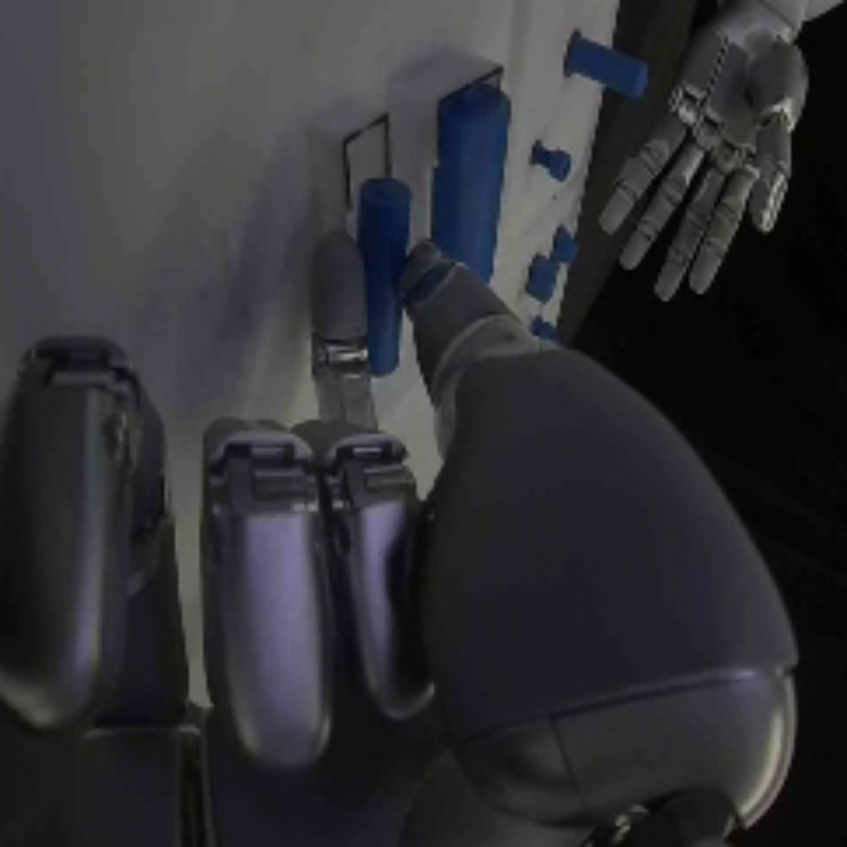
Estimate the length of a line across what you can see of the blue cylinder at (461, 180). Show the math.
True span ≈ 2.3 cm
Opposite edges: (437, 179), (503, 184)
Span in the image = √((503 − 437)² + (184 − 179)²) = 66 px
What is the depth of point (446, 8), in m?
0.149
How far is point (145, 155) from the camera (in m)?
0.087
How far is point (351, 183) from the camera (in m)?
0.140
